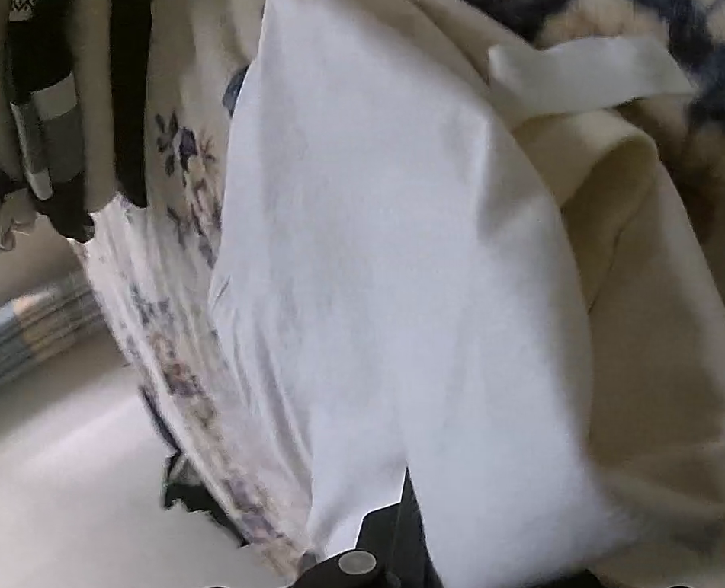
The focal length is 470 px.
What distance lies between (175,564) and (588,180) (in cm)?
207.0

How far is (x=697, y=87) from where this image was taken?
0.283ft

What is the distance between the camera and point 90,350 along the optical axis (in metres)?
2.006

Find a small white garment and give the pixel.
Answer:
[389, 228]

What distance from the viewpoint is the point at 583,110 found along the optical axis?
101 mm

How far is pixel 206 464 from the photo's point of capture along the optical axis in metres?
0.740

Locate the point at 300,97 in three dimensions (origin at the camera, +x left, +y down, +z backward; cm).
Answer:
(2.2, -6.3, -14.1)

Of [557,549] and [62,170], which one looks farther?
[62,170]

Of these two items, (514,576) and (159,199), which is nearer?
(514,576)

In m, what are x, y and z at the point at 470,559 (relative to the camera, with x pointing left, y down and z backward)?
(-0.018, 0.047, -0.071)

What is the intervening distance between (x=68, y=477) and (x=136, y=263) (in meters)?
1.705

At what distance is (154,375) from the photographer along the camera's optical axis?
2.569 feet

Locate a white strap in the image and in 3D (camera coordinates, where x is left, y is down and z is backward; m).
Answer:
(587, 68), at (-0.055, -0.061, -0.102)

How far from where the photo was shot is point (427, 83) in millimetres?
102

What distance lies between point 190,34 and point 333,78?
0.785 ft

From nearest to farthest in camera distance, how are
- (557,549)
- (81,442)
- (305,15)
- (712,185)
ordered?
(557,549) → (712,185) → (305,15) → (81,442)

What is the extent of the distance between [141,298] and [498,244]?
25.55 inches

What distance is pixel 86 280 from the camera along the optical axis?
5.889ft

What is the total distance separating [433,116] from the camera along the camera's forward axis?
99mm
